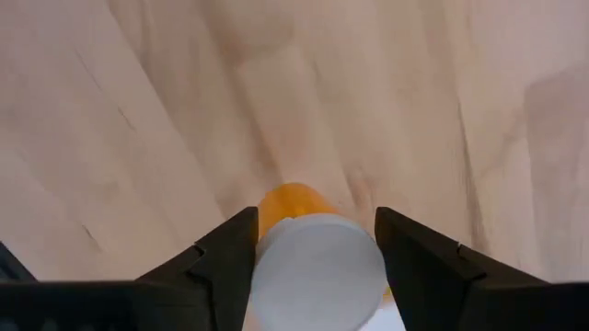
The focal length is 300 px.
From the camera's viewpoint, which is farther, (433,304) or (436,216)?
(436,216)

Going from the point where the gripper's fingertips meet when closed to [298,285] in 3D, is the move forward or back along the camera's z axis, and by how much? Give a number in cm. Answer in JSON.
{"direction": "back", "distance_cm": 1.9}

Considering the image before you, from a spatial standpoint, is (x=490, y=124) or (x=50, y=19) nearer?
(x=50, y=19)

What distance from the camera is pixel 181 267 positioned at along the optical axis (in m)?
0.06

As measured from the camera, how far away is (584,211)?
251mm

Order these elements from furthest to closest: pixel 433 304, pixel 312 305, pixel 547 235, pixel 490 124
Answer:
pixel 547 235 > pixel 490 124 > pixel 312 305 > pixel 433 304

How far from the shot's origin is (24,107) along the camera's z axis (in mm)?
178

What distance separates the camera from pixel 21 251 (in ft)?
0.69

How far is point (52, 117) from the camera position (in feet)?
0.59

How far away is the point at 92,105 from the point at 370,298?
0.19 m

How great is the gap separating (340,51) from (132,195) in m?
0.17

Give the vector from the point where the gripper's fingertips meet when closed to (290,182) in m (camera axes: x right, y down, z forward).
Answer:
(-0.011, -0.008, 0.102)

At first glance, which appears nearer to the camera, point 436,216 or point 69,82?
point 69,82

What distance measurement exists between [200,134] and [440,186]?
0.18 meters

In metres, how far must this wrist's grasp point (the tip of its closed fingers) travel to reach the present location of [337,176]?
0.11

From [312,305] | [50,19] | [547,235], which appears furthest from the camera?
[547,235]

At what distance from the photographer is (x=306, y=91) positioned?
0.631 feet

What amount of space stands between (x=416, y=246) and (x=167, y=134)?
166 mm

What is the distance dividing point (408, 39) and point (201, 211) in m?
0.18

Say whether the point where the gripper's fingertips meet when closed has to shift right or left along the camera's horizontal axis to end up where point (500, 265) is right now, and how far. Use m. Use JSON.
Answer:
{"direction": "right", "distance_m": 0.036}

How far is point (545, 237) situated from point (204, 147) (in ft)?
0.96

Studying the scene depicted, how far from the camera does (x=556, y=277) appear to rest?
27.4 centimetres

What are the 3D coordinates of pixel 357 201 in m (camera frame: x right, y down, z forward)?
(0.050, 0.026, 0.223)

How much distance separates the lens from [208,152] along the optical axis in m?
0.20

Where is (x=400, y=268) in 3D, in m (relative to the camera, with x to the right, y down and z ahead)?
(0.032, 0.030, 0.087)

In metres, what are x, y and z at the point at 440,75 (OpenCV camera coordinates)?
(0.100, -0.061, 0.198)

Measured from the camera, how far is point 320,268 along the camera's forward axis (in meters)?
0.09
